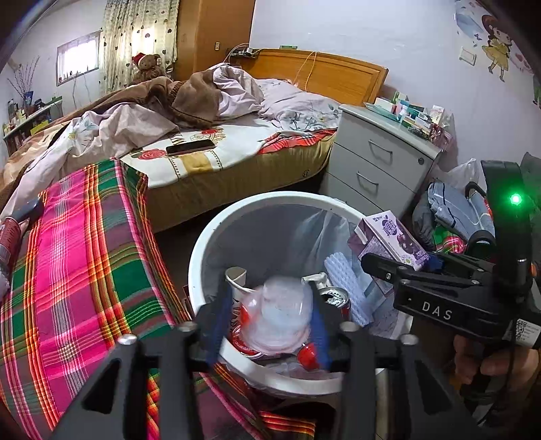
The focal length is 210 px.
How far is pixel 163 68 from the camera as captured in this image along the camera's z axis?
155.3 centimetres

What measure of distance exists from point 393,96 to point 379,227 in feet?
3.578

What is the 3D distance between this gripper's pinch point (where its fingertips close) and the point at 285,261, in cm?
17.7

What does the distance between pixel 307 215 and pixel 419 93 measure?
103.3 cm

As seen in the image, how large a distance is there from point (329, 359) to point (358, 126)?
772mm

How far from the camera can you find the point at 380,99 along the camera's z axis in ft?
2.317

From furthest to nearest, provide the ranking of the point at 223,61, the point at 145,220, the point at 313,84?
the point at 223,61 > the point at 313,84 > the point at 145,220

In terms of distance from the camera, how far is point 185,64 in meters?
1.413

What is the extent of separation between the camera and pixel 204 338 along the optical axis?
2.74 inches

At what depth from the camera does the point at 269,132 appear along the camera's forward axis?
75.9 centimetres

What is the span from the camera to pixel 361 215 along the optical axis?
25.9 centimetres

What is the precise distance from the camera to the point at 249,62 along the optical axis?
4.334 feet

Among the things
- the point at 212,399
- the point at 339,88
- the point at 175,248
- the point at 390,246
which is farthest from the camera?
the point at 339,88

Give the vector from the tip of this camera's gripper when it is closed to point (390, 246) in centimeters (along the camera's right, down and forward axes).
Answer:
(10.4, -2.5, 2.3)

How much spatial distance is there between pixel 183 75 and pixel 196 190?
6.182 feet

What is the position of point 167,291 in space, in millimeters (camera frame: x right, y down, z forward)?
(-109, 62, 205)

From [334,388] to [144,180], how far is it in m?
0.470

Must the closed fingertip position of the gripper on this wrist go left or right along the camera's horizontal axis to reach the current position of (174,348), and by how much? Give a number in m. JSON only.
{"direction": "left", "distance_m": 0.032}

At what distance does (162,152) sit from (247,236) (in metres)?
0.505

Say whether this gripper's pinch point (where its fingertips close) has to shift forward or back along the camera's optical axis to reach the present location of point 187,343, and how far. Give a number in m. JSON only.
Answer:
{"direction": "back", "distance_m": 0.065}

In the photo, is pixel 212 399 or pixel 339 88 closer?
pixel 212 399

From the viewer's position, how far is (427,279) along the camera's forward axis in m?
0.105

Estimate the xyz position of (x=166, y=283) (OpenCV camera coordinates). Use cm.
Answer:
(-12.0, 5.9, 22.2)

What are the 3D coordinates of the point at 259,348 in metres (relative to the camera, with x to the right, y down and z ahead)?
(-0.004, 0.066, 0.107)

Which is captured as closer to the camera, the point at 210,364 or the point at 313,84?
the point at 210,364

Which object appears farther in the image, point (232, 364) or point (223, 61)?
point (223, 61)

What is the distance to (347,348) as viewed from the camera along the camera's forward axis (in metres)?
0.065
